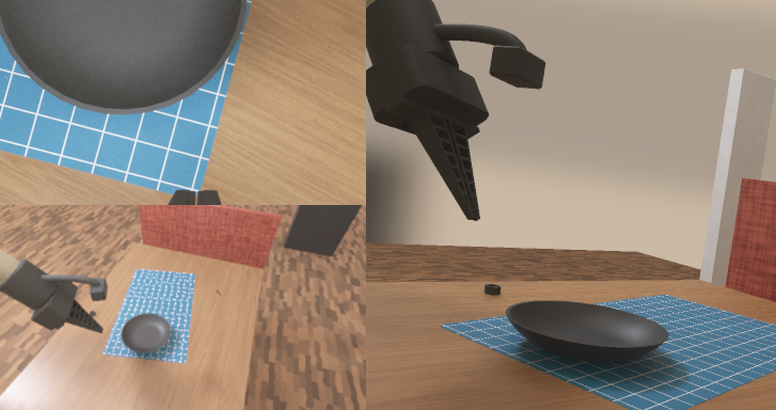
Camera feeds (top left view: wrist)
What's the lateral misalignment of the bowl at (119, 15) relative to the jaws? Roughly 2.1 in left.
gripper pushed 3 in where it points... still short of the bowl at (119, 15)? yes
